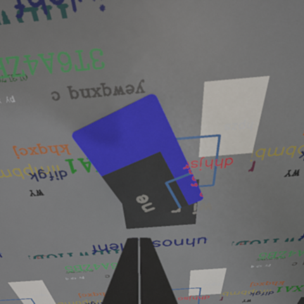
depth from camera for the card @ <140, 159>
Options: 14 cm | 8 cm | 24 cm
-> 14 cm
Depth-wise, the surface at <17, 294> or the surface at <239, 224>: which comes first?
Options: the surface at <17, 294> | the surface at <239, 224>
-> the surface at <239, 224>
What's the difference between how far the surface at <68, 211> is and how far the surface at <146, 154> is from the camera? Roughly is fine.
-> 2 cm
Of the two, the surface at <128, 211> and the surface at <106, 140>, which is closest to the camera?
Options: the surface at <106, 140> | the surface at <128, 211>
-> the surface at <106, 140>
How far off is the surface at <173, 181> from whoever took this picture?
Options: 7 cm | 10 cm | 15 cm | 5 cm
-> 15 cm
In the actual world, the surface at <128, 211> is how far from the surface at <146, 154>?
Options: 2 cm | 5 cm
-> 5 cm
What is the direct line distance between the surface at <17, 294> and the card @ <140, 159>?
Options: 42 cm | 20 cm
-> 20 cm
